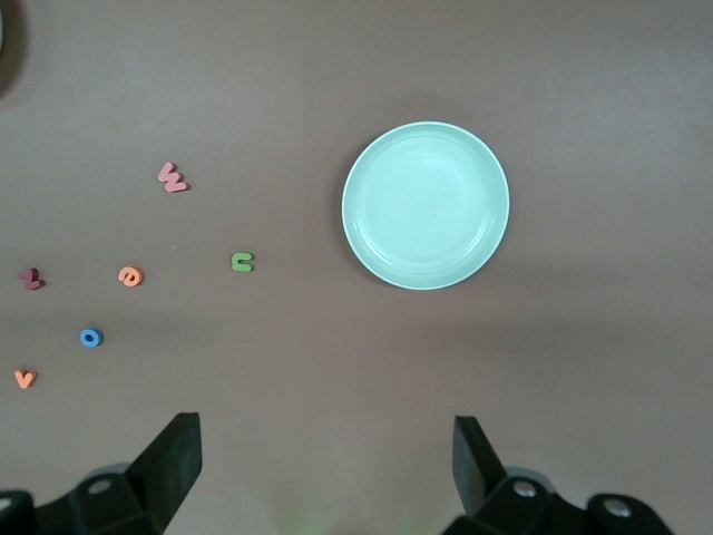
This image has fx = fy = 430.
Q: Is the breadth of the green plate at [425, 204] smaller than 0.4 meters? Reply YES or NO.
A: YES
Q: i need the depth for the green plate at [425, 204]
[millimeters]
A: 526 millimeters
